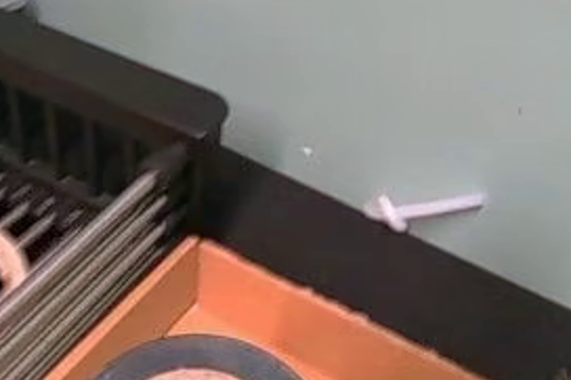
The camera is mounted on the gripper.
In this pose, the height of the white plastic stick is 3.4 cm.
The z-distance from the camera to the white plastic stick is 44.0 cm.
